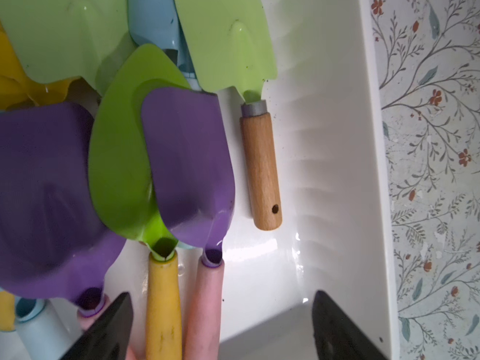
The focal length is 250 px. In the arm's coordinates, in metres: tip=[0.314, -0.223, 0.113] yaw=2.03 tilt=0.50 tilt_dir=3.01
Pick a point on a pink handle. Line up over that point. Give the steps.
Pink handle: at (207, 307)
Going straight down, the gripper lands at: (197, 254)
Offset right in the picture ≈ 0.008 m
Offset up in the picture ≈ -0.036 m
Picture right, in the arm's axes = (cos(yaw), sin(yaw)) = (cos(2.03), sin(2.03)) = (-0.443, 0.896)
Picture up, in the arm's axes = (-sin(yaw), cos(yaw)) = (-0.896, -0.443)
Move = offset right × picture right + offset up × picture up = 0.008 × (-0.443, 0.896) + (-0.036) × (-0.896, -0.443) = (0.029, 0.023) m
New position = tip + move = (0.314, -0.223) + (0.029, 0.023) = (0.343, -0.200) m
Length of the move = √(0.029² + 0.023²) = 0.037 m
Lined up before moving (within 0.02 m)? 0.037 ≥ 0.02, so no
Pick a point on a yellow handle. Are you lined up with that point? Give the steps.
Yellow handle: at (162, 307)
Going straight down, the gripper lands at: (197, 254)
Offset right in the picture ≈ -0.019 m
Offset up in the picture ≈ -0.030 m
Picture right, in the arm's axes = (cos(yaw), sin(yaw)) = (cos(2.03), sin(2.03)) = (-0.443, 0.896)
Picture up, in the arm's axes = (-sin(yaw), cos(yaw)) = (-0.896, -0.443)
Move = offset right × picture right + offset up × picture up = -0.019 × (-0.443, 0.896) + (-0.030) × (-0.896, -0.443) = (0.035, -0.004) m
New position = tip + move = (0.314, -0.223) + (0.035, -0.004) = (0.349, -0.227) m
Length of the move = √(0.035² + (-0.004)²) = 0.035 m
Lined up (within 0.02 m)? 0.035 ≥ 0.02, so no
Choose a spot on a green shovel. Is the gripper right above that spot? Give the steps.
Green shovel: at (121, 143)
Going straight down, the gripper lands at: (197, 254)
Offset right in the picture ≈ -0.039 m
Offset up in the picture ≈ 0.059 m
Picture right, in the arm's axes = (cos(yaw), sin(yaw)) = (cos(2.03), sin(2.03)) = (-0.443, 0.896)
Picture up, in the arm's axes = (-sin(yaw), cos(yaw)) = (-0.896, -0.443)
Move = offset right × picture right + offset up × picture up = -0.039 × (-0.443, 0.896) + 0.059 × (-0.896, -0.443) = (-0.036, -0.061) m
New position = tip + move = (0.314, -0.223) + (-0.036, -0.061) = (0.278, -0.284) m
Length of the move = √((-0.036)² + (-0.061)²) = 0.071 m
Lined up (within 0.02 m)? 0.071 ≥ 0.02, so no
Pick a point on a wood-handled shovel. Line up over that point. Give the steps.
Wood-handled shovel: at (227, 34)
Going straight down, the gripper lands at: (197, 254)
Offset right in the picture ≈ 0.023 m
Offset up in the picture ≈ 0.124 m
Picture right, in the arm's axes = (cos(yaw), sin(yaw)) = (cos(2.03), sin(2.03)) = (-0.443, 0.896)
Picture up, in the arm's axes = (-sin(yaw), cos(yaw)) = (-0.896, -0.443)
Move = offset right × picture right + offset up × picture up = 0.023 × (-0.443, 0.896) + 0.124 × (-0.896, -0.443) = (-0.121, -0.034) m
New position = tip + move = (0.314, -0.223) + (-0.121, -0.034) = (0.193, -0.257) m
Length of the move = √((-0.121)² + (-0.034)²) = 0.126 m
Lined up before moving (within 0.02 m)? 0.126 ≥ 0.02, so no
